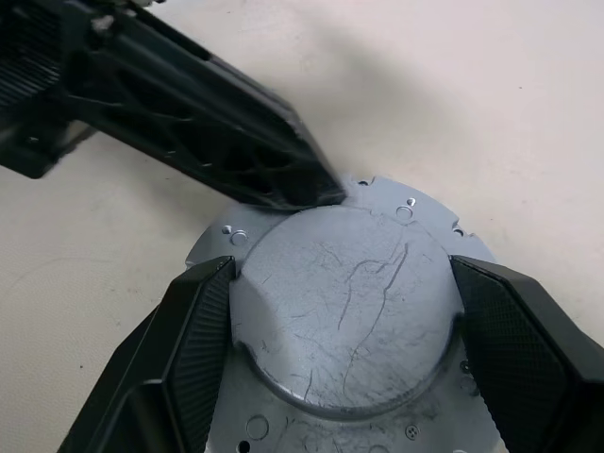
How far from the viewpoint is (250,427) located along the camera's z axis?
0.080 metres

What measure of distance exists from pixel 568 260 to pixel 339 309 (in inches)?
3.98

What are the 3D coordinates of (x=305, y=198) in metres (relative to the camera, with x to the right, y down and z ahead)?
(0.002, -0.008, 0.107)

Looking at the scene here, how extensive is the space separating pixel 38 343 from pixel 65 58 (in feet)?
0.292

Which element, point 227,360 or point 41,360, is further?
point 41,360

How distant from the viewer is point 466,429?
79mm

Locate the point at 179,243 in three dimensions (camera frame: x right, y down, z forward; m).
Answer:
(-0.042, 0.006, 0.134)

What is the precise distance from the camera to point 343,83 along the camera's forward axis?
0.579 feet

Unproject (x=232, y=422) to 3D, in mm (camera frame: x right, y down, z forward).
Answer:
(-14, 43, 81)

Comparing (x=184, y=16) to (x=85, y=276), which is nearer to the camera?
(x=85, y=276)

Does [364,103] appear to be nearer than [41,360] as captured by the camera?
No

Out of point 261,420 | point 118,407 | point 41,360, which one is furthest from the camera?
point 41,360

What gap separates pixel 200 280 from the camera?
7.9cm

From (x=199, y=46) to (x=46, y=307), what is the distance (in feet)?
0.325

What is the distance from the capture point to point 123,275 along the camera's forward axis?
129mm

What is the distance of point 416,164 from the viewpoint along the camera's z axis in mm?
155

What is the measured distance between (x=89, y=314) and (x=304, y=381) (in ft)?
0.268

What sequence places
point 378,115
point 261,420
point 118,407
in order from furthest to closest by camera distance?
point 378,115, point 261,420, point 118,407

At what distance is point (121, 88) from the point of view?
0.263 feet

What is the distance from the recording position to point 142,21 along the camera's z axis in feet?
0.258

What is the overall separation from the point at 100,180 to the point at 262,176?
3.18 inches

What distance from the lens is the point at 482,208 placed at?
0.480 ft
